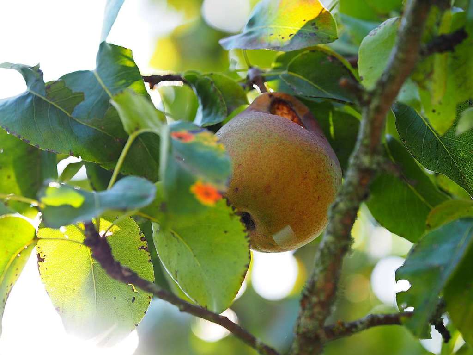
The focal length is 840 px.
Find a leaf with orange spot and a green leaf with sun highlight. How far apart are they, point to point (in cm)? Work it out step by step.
Leaf with orange spot: at (194, 170), depth ≈ 29.3 cm
Green leaf with sun highlight: at (93, 283), depth ≈ 38.7 cm
Difference in the image plane ≈ 7.2 cm
Depth difference = 38.7 - 29.3 = 9.4 cm
Distance = sqrt(difference in the image plane^2 + depth difference^2) = sqrt(7.2^2 + 9.4^2) = 11.8 cm
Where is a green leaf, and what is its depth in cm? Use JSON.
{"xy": [107, 117], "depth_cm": 40.0}
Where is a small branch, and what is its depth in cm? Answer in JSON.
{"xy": [363, 324], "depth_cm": 31.8}
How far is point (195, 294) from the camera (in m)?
0.352
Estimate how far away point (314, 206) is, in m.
0.378
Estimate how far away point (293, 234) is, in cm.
38.6
